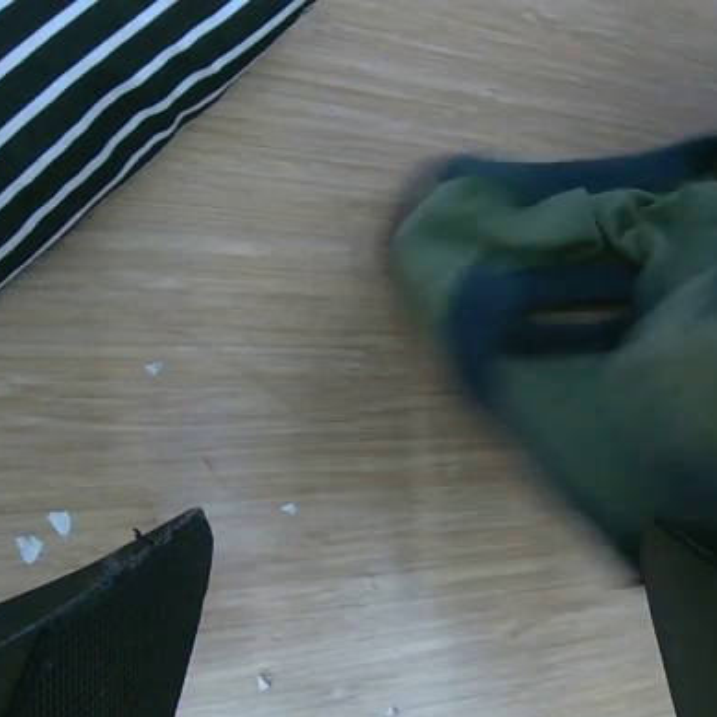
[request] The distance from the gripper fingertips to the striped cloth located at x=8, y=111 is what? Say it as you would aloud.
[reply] One hundred forty millimetres.
